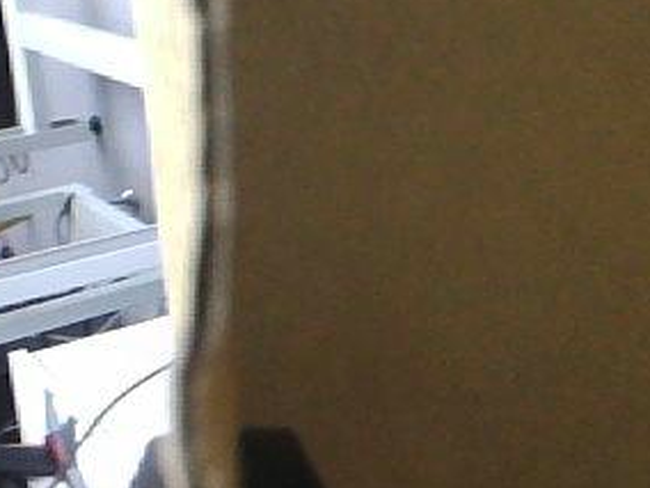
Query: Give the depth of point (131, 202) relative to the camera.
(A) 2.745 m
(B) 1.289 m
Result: A
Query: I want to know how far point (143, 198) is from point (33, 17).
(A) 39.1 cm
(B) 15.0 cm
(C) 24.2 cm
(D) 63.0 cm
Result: D
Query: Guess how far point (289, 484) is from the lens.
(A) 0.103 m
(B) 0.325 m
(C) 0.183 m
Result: A
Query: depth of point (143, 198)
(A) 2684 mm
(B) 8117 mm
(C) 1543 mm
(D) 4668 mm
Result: A
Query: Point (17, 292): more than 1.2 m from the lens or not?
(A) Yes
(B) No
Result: A
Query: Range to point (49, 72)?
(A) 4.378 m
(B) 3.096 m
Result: B
